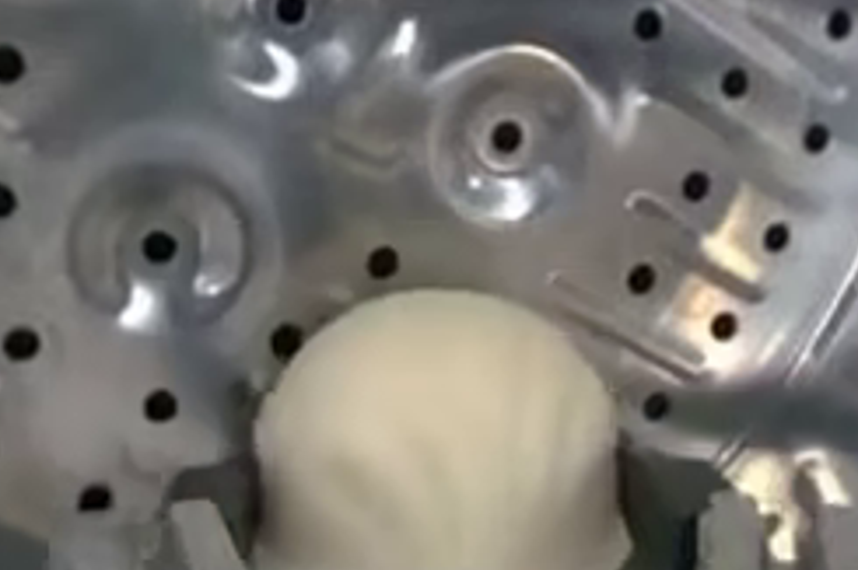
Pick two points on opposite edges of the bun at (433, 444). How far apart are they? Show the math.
Actual span ≈ 7.0 cm
Endpoints: (253, 444), (618, 444)
Span in the image = 618 − 253 = 365 px
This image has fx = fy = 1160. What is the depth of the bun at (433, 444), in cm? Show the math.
Depth = focal length × actual span / span in the image = 1160 × 7.0 / 365 = 22.2 cm
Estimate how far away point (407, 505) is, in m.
0.206
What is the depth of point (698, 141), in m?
0.233
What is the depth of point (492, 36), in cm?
21.9
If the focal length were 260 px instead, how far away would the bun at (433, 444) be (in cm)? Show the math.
Depth = focal length × actual span / span in the image = 260 × 7.0 / 365 = 5.0 cm
